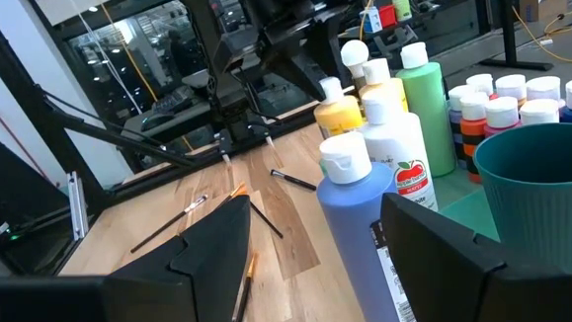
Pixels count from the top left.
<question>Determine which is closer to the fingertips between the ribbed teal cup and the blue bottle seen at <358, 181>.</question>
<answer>Go with the blue bottle.</answer>
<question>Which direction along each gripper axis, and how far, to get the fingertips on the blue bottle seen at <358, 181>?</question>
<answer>Shift 3.0 cm to the right, 2.9 cm down and 7.8 cm forward.</answer>
